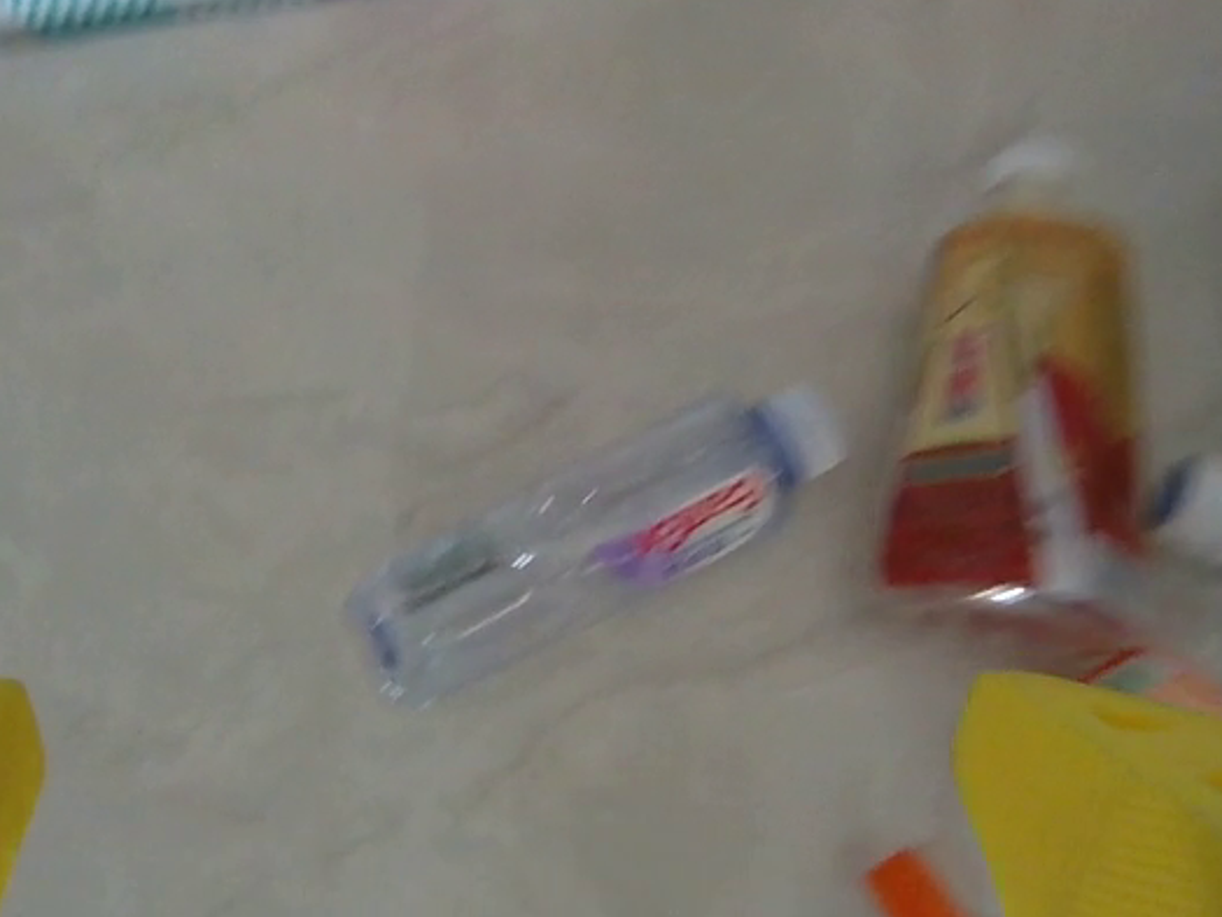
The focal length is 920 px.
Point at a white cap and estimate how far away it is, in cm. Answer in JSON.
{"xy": [798, 411], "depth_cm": 34.9}
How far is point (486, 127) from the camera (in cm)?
43.9
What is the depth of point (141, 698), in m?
0.364
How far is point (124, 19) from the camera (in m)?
0.514
